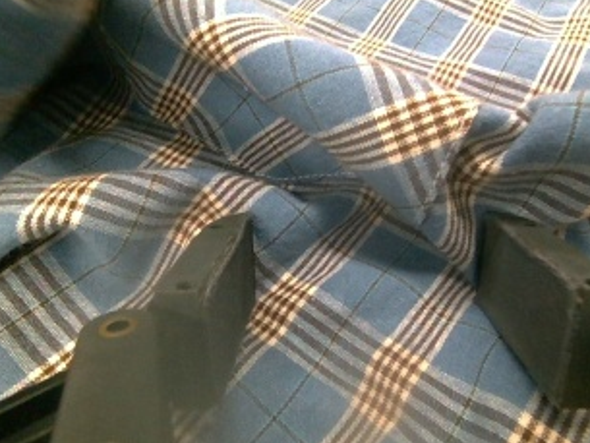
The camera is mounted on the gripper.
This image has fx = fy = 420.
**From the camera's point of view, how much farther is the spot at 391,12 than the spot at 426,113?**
approximately 80 millimetres

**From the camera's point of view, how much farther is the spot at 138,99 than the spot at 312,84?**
approximately 27 millimetres

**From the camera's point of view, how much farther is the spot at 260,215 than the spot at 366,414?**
approximately 22 millimetres

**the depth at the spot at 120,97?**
approximately 124 millimetres

